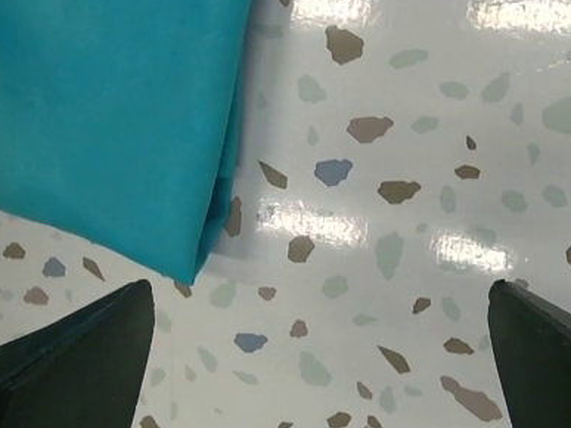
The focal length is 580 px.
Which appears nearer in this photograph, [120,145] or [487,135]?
[487,135]

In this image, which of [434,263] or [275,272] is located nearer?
[434,263]

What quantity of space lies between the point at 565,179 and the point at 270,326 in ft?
0.52

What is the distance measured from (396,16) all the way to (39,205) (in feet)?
0.68

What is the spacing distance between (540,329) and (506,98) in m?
0.15

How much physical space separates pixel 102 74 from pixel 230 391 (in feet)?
0.58

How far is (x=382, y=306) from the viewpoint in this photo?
27.1 centimetres

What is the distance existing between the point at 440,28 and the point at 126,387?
0.19 m

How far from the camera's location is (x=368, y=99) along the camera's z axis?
0.26 meters

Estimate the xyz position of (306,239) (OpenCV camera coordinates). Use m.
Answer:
(0.010, 0.013, 0.282)

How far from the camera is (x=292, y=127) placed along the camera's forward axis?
0.900 feet

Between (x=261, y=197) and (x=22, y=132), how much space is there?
0.13m

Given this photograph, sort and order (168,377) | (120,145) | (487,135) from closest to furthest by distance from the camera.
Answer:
(487,135) < (120,145) < (168,377)

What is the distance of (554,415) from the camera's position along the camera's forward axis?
10.2 centimetres

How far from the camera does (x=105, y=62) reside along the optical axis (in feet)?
0.92

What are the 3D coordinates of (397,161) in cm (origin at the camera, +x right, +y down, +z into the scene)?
(5.0, -2.3, 25.6)

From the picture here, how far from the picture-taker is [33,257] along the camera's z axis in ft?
1.19

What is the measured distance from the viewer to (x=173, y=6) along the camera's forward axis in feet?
0.87

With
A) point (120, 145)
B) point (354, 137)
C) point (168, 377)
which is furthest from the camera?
point (168, 377)

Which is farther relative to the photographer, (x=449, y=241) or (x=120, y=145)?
(x=120, y=145)

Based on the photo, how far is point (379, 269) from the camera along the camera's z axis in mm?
268

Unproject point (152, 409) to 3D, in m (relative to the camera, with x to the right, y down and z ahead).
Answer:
(-0.078, 0.115, 0.344)

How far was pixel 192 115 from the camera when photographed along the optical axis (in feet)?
0.88
